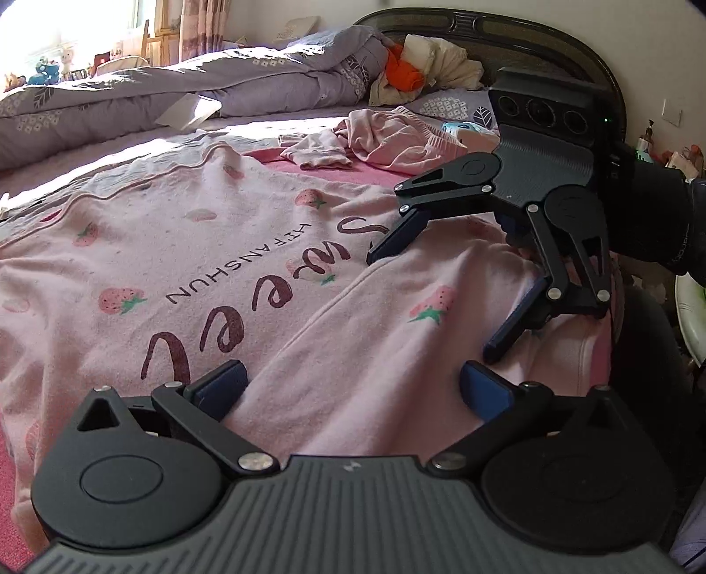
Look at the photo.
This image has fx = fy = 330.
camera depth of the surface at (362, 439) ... 99 mm
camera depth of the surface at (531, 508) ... 41 mm
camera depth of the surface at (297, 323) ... 166 mm
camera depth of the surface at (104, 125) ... 585 mm
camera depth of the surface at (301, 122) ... 775 mm
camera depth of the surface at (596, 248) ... 147 mm
